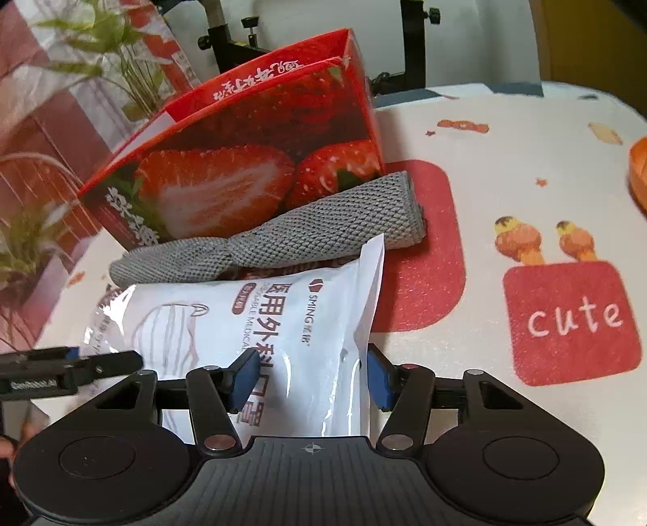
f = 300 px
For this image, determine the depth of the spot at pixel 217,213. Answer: 24.7cm
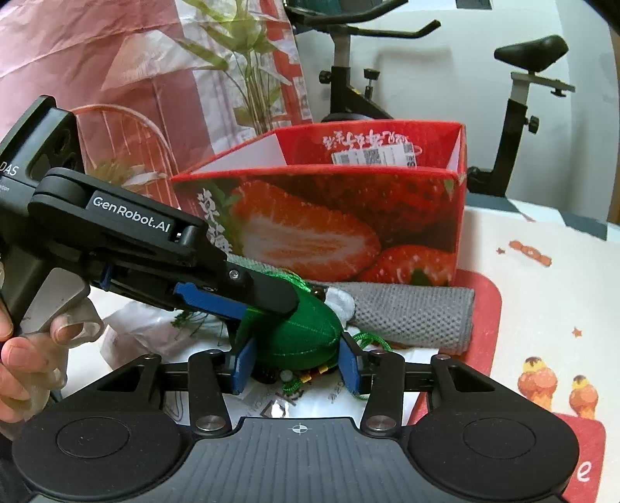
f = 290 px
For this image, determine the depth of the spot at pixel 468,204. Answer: 38.0cm
